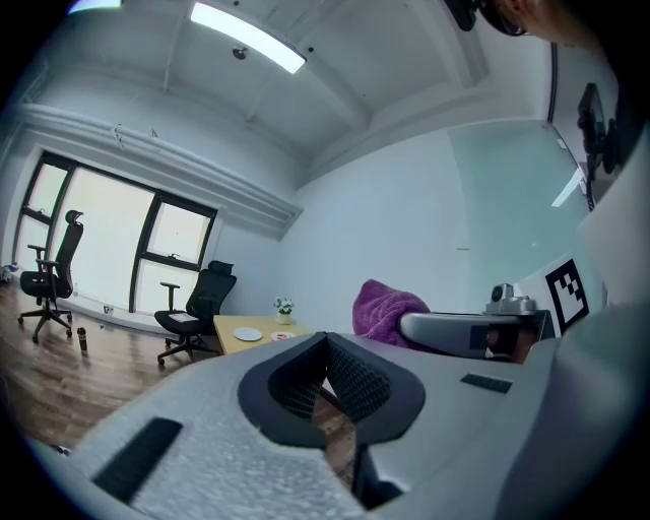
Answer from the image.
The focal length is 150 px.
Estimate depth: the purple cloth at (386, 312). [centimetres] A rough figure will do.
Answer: 14 centimetres.
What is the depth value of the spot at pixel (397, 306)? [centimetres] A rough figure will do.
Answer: 13 centimetres.
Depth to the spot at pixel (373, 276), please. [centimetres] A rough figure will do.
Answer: 123 centimetres.
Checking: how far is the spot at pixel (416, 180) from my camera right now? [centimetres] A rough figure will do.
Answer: 112 centimetres.
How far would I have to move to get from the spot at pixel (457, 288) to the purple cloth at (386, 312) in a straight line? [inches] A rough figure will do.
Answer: 40 inches.
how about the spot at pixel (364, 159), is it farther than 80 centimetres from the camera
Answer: Yes.
